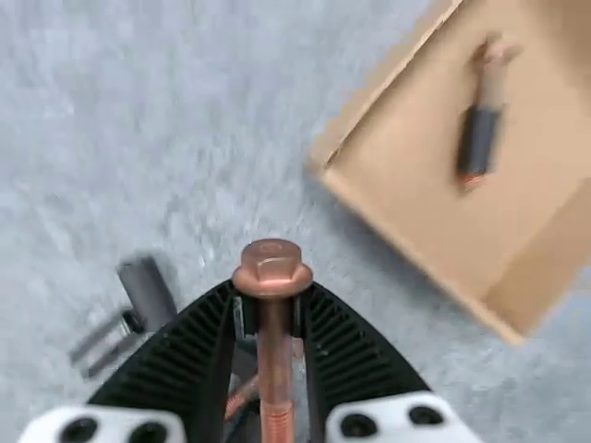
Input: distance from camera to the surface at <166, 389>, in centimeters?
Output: About 8.6 cm from the camera.
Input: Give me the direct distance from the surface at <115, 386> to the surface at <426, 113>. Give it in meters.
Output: Straight line: 0.204 m.
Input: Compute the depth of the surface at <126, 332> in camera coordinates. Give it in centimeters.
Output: Around 21.4 cm.
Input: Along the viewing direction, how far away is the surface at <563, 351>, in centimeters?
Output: The surface at <563, 351> sits about 29.2 cm away.
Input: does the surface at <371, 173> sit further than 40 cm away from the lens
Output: nope
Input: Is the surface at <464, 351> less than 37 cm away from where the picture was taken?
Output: yep
